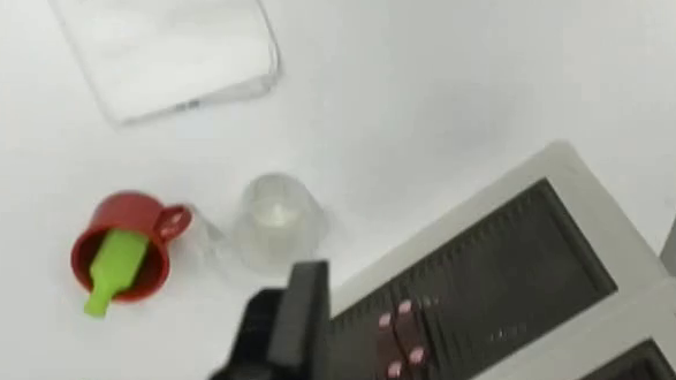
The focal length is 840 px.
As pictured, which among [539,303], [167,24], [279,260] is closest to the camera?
[539,303]

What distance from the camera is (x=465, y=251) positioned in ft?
2.783

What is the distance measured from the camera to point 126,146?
0.885 metres

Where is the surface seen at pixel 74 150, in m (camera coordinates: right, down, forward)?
(-0.267, -0.040, 0.885)

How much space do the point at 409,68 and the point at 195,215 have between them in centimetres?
27.6

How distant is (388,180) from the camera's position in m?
0.915

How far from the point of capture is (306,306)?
0.138m

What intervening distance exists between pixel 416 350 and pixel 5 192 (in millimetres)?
458

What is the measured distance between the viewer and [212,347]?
99.8 centimetres

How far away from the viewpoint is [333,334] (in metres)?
0.883

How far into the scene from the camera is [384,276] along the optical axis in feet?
2.970

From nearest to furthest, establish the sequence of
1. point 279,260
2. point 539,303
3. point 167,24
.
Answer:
point 539,303, point 167,24, point 279,260

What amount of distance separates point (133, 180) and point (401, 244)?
295mm

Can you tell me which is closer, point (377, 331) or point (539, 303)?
point (539, 303)

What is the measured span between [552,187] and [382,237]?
0.672ft

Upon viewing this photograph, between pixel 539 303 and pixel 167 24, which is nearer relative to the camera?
pixel 539 303

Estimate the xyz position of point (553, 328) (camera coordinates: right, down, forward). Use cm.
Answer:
(17.9, 11.5, 68.8)

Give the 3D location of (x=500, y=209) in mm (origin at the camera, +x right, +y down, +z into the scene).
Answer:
(169, 20, 867)

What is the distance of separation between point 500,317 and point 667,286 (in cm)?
15.1

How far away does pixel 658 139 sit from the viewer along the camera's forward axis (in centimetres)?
91.1

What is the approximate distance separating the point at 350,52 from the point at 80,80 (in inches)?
10.50

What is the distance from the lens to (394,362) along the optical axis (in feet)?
2.569
